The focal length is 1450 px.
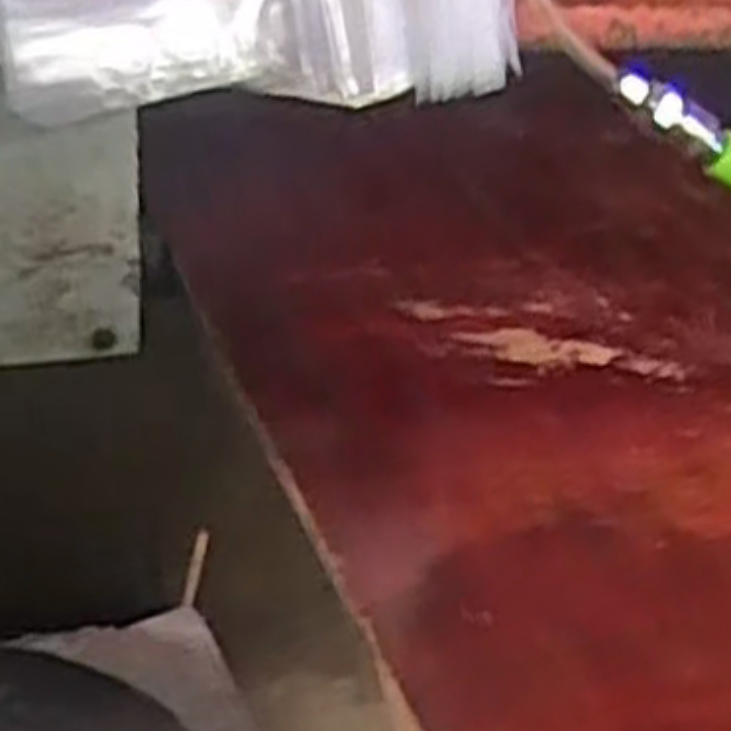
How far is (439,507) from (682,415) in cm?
14.8

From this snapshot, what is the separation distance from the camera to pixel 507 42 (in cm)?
64.3

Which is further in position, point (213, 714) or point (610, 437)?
point (213, 714)

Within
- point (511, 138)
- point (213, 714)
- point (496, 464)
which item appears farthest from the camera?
point (511, 138)

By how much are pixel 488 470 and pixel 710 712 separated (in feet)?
0.517

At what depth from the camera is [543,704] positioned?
45.3 cm

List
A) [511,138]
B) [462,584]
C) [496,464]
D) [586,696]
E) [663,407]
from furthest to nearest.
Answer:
1. [511,138]
2. [663,407]
3. [496,464]
4. [462,584]
5. [586,696]

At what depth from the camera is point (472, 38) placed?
2.086ft

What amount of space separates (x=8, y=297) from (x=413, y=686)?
13.19 inches

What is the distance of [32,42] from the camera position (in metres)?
0.571

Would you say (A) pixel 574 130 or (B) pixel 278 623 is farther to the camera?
(A) pixel 574 130

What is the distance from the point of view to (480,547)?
530mm

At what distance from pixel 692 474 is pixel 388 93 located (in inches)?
8.19

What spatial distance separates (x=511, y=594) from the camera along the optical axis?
507 mm

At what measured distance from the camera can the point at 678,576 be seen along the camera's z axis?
52.6 cm

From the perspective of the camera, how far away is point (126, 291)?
71.0 centimetres

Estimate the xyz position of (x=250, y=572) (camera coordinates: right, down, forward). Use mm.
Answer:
(-65, 118, 823)

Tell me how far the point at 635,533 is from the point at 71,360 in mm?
310

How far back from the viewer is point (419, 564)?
1.690 feet

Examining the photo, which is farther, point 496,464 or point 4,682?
point 4,682

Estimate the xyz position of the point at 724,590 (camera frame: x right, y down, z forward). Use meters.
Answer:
(0.129, 0.081, 0.519)

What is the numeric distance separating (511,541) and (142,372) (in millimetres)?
277

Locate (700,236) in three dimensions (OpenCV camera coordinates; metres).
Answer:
(0.194, -0.074, 0.844)
